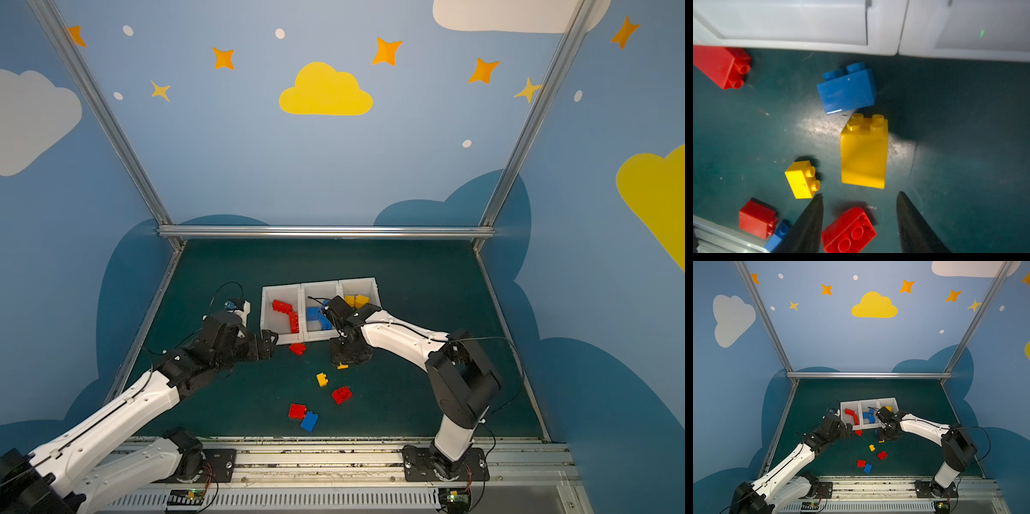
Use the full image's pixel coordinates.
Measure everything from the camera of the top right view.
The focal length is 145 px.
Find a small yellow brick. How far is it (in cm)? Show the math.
Position in the image: (801, 179)
Opposite edges: (790, 185), (815, 174)
Span in the image = sqrt((815 - 790)^2 + (185 - 174)^2) = 27 px
Real span: about 2.7 cm
Distance from the camera = focal length * real span / span in the image = 145 * 2.7 / 27 = 14.5 cm
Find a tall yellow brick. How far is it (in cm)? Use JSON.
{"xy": [863, 156], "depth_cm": 9.7}
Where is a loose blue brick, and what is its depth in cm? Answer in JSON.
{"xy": [847, 93], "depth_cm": 8.7}
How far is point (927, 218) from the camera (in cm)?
14.6
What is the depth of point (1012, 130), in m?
0.106
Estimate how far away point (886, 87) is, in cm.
11.2
